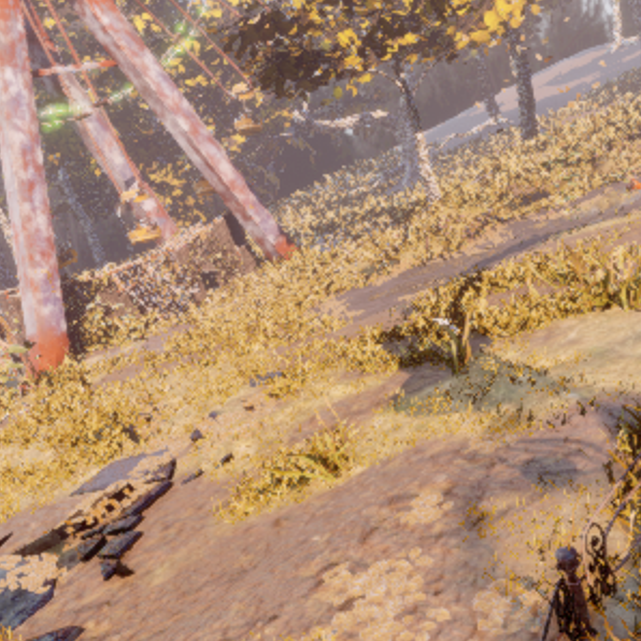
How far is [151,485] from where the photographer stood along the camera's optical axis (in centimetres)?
1233

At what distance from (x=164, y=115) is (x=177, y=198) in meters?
26.6

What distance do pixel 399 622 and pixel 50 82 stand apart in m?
38.6

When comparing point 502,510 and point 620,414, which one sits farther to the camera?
point 620,414

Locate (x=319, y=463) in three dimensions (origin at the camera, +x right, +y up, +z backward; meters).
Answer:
(-0.02, -2.10, -9.79)

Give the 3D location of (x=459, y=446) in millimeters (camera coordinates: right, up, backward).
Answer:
(1856, -1714, -9079)

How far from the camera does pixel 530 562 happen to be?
5.98 metres

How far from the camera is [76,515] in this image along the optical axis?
12.0 meters

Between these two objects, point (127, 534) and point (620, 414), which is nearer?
point (620, 414)

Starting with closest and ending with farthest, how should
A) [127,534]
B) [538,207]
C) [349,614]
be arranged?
[349,614]
[127,534]
[538,207]

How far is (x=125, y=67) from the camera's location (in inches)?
1353

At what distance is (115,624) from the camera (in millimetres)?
7986

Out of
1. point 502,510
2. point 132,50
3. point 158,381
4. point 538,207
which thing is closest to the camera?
point 502,510

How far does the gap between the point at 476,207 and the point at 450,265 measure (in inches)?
297

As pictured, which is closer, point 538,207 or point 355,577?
point 355,577

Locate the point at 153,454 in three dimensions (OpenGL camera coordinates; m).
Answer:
(-3.47, -2.85, -14.14)

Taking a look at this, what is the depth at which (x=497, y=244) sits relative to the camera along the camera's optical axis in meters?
26.4

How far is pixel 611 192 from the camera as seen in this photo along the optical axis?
29.1m

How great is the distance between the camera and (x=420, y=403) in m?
11.0

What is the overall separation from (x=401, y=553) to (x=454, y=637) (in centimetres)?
144

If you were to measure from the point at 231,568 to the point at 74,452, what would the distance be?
8.05 m

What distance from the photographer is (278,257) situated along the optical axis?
123 feet

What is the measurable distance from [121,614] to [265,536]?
2.01 m
